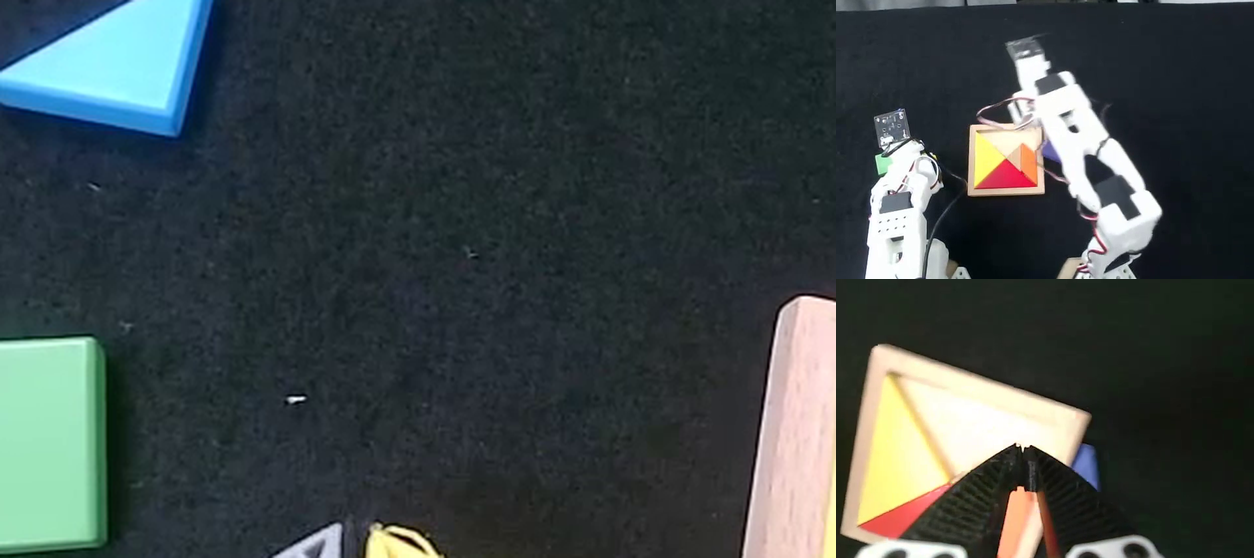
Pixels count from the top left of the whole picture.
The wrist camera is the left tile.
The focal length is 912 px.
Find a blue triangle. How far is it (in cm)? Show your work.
Location: (124, 61)
Edges: (96, 19), (159, 136)
Size in pixels = sqrt((159 - 96)^2 + (136 - 19)^2) = 133 px
Real size: about 2.5 cm
Depth = focal length * real size / size in pixels = 912 * 2.5 / 133 = 17.1 cm
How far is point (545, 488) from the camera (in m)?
0.163
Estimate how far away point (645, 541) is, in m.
0.162
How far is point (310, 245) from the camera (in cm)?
17.2
